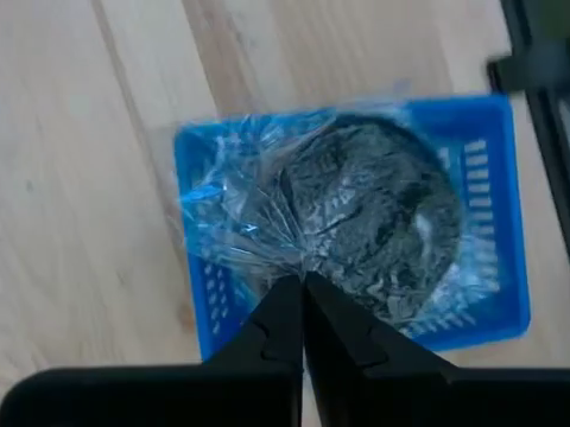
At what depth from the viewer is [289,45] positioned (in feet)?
0.724

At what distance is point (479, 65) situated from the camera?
0.241 meters

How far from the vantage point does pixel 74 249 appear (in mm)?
204

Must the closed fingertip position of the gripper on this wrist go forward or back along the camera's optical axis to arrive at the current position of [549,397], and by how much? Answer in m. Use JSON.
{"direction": "back", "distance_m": 0.072}

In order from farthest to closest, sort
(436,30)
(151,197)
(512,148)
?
(436,30)
(151,197)
(512,148)

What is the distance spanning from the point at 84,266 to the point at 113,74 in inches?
4.20

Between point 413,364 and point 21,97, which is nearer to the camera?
point 413,364

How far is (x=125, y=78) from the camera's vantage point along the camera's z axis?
206 millimetres

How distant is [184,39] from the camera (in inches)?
8.28

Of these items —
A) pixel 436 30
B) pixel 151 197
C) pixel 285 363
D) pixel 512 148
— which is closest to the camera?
pixel 285 363

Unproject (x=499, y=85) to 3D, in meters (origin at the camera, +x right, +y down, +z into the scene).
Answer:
(0.131, -0.078, 0.242)

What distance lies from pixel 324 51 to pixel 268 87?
0.128ft

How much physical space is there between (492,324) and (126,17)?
0.249 meters

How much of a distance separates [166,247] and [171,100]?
0.269 feet

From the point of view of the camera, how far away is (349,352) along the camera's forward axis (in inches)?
2.56

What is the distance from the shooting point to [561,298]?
256 mm

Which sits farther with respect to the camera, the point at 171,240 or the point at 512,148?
the point at 171,240

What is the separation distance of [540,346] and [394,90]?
19.0 centimetres

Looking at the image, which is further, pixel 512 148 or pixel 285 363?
pixel 512 148

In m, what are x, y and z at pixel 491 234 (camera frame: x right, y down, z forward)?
(0.104, 0.011, 0.201)

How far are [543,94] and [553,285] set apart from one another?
4.77 inches

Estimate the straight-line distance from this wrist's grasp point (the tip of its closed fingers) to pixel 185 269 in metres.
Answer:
0.122

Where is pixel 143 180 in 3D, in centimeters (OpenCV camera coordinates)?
(-7.9, -1.8, 20.9)

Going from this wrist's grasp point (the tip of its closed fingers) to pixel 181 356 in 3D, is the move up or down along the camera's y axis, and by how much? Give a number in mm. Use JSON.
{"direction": "down", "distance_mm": 62}

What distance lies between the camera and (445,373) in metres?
0.038

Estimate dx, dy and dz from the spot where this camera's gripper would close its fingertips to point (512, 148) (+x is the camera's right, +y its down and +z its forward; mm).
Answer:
(103, -51, 76)

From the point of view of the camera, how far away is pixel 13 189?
7.77 inches
